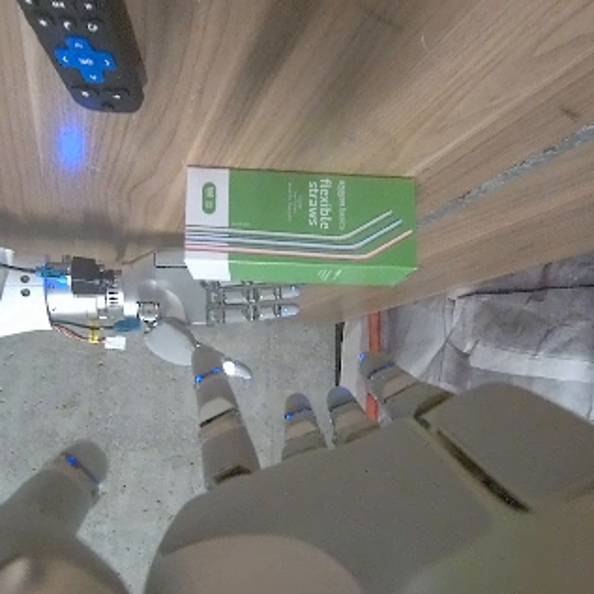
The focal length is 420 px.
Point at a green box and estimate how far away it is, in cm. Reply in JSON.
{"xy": [285, 225], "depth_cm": 35.0}
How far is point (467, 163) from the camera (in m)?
0.339
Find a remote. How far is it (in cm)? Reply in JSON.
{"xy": [81, 27], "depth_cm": 19.7}
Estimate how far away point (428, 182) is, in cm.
37.0
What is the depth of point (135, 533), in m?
0.844
